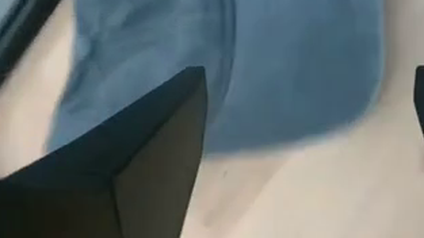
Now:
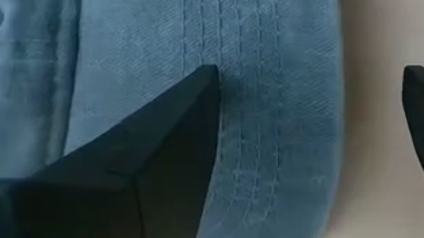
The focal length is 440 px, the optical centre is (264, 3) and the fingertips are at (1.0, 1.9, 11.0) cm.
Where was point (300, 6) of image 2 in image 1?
out of view
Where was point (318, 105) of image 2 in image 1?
[372, 28]
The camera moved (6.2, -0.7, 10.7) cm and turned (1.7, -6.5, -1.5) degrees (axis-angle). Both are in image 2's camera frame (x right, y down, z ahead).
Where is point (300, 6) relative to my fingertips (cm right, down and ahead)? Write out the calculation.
Same point in image 1: out of view, so can't triangulate
Depth ~ 11.9 cm
Right of the camera = (x - centre x) * depth / focal length = (300 - 264) * 11.9 / 440 = 1.0 cm
Down from the camera = (y - centre y) * depth / focal length = (6 - 3) * 11.9 / 440 = 0.1 cm
From the fingertips = (right, down, depth) - fingertips = (1.0, 0.1, 11.9) - (1.0, 1.9, 11.0) = (0.0, -1.8, 0.9) cm
Would closing now pinch that exact spot? no
